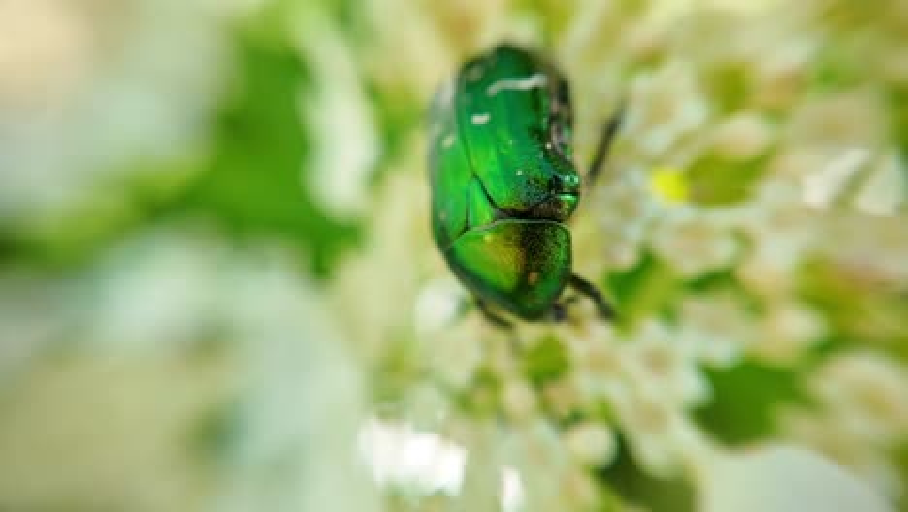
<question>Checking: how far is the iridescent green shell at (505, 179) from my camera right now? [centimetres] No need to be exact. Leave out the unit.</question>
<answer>9</answer>
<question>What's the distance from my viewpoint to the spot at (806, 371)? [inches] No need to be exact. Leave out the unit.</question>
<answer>3</answer>
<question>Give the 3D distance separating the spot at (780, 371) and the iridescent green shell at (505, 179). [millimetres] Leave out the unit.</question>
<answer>22</answer>
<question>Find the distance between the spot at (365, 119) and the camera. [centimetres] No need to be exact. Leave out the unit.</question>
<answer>11</answer>
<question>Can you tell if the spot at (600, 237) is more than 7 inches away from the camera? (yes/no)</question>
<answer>No</answer>
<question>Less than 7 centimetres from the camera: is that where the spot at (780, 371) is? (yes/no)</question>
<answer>No</answer>
